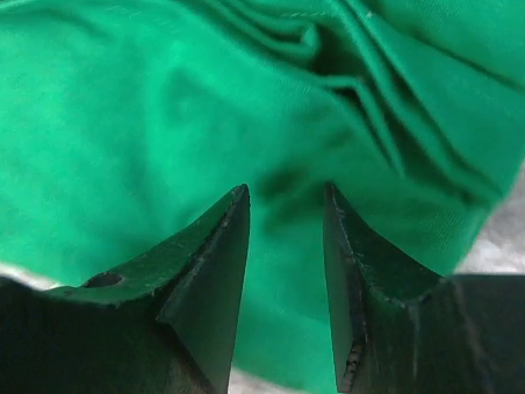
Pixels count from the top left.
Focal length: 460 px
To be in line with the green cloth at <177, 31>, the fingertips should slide 33 millimetres left.
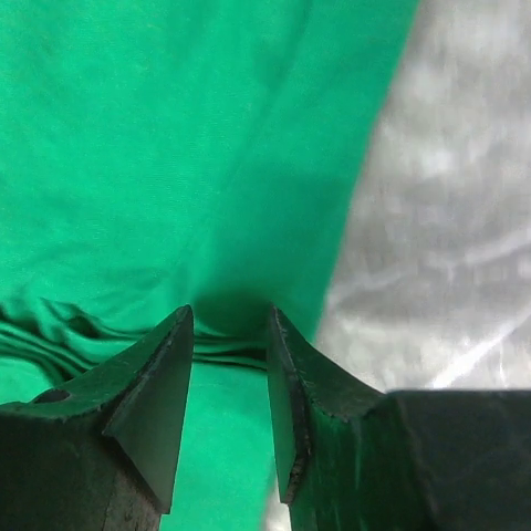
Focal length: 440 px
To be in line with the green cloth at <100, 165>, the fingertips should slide 44 millimetres left.
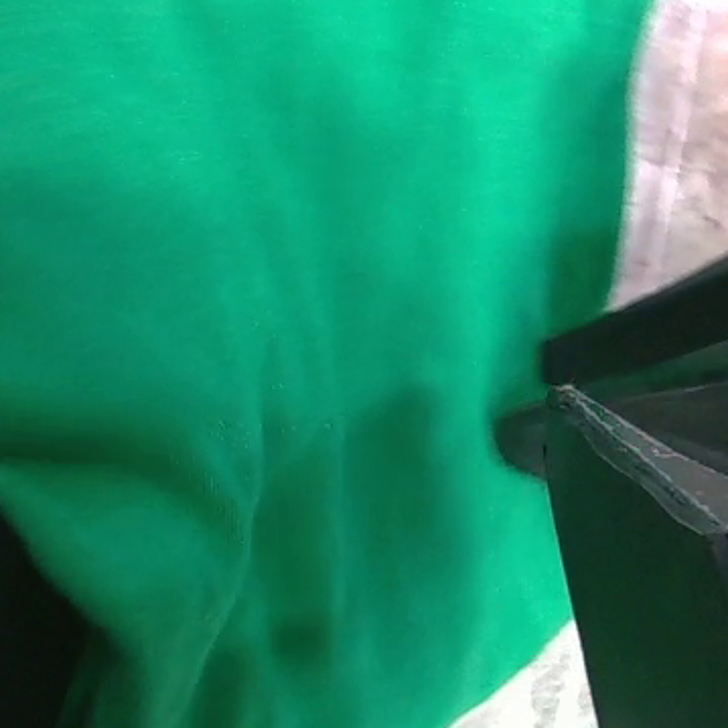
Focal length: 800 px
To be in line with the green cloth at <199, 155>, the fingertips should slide 23 millimetres left.
